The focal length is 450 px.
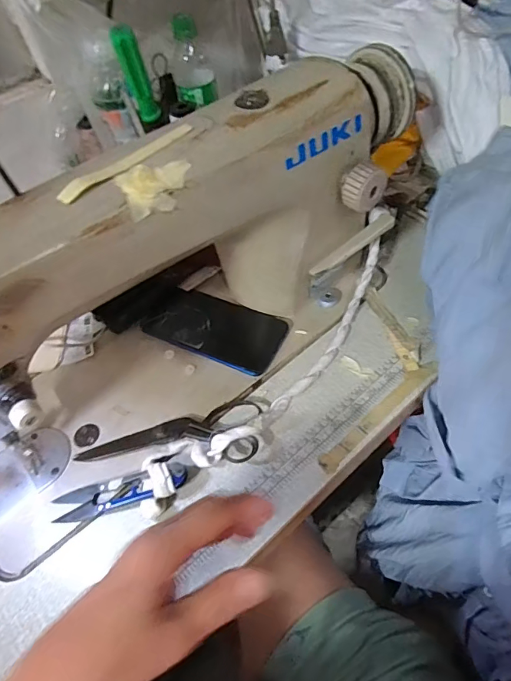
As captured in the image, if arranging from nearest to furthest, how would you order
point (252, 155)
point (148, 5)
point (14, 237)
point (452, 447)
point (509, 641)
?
point (14, 237)
point (252, 155)
point (452, 447)
point (509, 641)
point (148, 5)

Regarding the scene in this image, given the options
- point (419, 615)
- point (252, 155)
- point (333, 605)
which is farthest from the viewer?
point (419, 615)

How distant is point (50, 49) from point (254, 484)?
0.547 meters

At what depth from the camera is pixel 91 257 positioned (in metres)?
0.294

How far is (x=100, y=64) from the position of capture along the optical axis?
49.6 cm

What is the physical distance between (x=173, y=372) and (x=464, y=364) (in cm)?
27.5

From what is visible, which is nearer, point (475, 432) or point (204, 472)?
point (475, 432)

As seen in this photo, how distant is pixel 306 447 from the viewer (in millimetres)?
405

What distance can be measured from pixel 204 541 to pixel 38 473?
244 mm

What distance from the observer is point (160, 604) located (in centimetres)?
22.7

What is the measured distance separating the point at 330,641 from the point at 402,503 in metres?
0.165

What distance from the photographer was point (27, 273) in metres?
0.274

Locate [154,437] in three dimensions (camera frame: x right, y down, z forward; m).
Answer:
(-0.094, 0.091, 0.421)

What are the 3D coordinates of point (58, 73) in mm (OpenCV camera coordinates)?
(-244, -330, 553)

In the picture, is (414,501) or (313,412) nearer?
(313,412)

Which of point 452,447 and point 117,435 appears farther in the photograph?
point 117,435

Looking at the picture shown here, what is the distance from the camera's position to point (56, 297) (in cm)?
29.4

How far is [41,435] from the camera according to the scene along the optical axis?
0.440m

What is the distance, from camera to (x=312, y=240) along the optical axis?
436 millimetres

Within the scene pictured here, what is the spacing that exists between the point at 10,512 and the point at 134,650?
0.817 feet

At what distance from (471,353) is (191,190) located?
9.68 inches

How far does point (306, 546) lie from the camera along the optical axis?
532 mm

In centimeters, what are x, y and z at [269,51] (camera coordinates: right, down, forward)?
(1.8, -36.9, 57.0)
